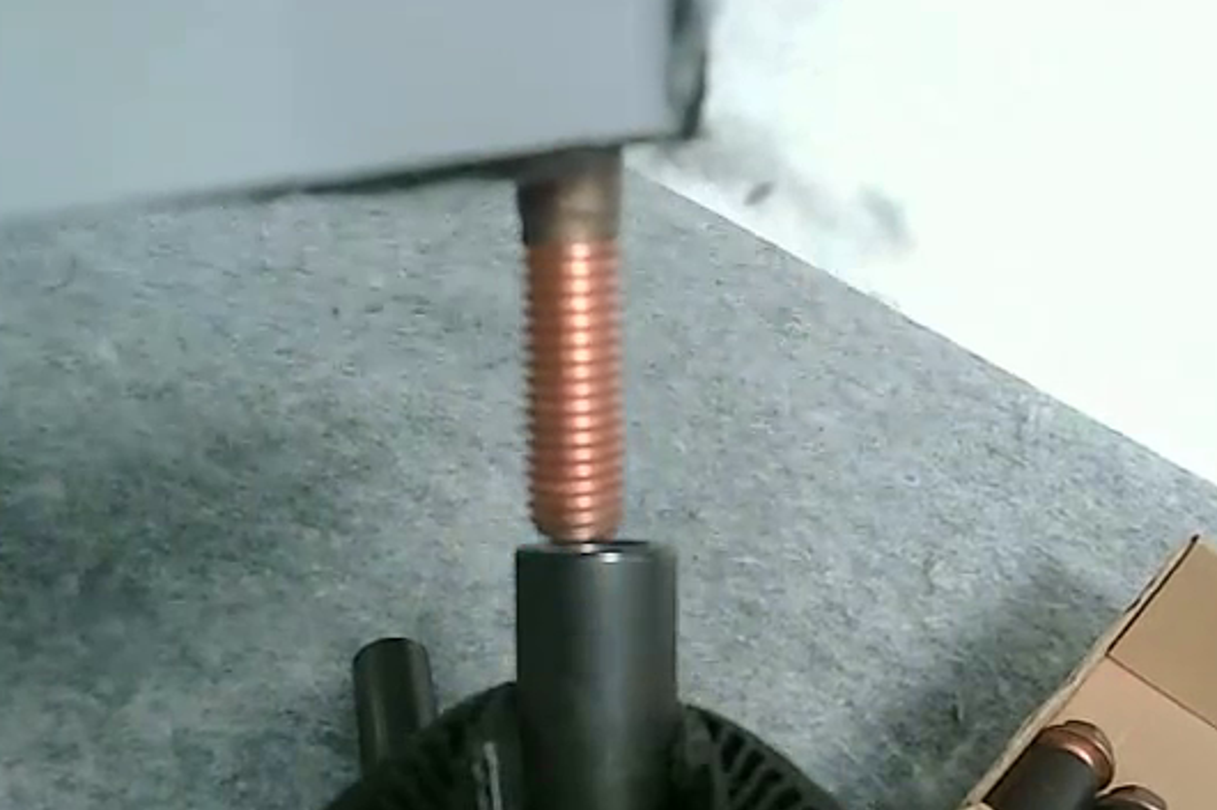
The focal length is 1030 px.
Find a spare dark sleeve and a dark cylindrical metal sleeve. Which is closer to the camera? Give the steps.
Spare dark sleeve: at (391, 694), depth ≈ 22.9 cm
Dark cylindrical metal sleeve: at (593, 629), depth ≈ 10.5 cm
Depths: 10.5 < 22.9
Closer: dark cylindrical metal sleeve
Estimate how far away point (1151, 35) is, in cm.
37.6
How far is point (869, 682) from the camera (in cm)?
28.9
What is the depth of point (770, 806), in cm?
10.4
